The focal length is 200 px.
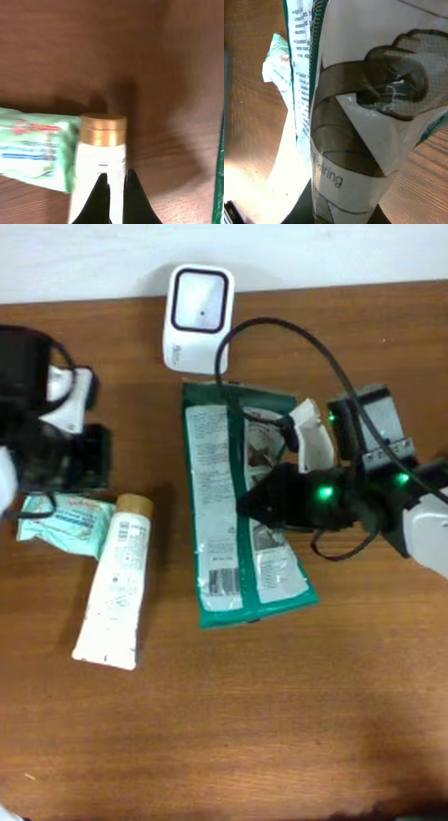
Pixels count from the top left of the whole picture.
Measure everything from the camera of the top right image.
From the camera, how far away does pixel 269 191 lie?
38.5 cm

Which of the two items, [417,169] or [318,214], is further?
[417,169]

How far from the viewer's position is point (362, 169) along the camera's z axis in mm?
55

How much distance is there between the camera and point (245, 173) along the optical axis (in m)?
0.469

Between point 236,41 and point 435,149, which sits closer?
point 435,149

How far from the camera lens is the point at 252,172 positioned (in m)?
0.438

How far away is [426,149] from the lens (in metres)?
0.178

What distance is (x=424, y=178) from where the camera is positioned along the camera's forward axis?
0.179 m

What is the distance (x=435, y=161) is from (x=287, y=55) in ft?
0.744

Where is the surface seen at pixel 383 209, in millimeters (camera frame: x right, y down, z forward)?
(50, 101, 210)

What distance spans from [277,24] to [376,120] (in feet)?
1.190

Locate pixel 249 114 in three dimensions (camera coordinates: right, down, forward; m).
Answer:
(-0.191, 0.005, 0.447)

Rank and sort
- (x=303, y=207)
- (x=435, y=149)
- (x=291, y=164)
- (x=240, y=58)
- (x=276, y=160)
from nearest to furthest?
(x=303, y=207), (x=435, y=149), (x=291, y=164), (x=276, y=160), (x=240, y=58)

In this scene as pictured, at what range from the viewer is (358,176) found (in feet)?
0.181

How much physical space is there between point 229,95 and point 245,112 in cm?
11.9

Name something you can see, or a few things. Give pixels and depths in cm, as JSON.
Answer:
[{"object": "packet", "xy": [387, 93], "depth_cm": 5.4}]

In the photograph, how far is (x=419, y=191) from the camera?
0.183 metres

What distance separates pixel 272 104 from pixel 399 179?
26.6 cm
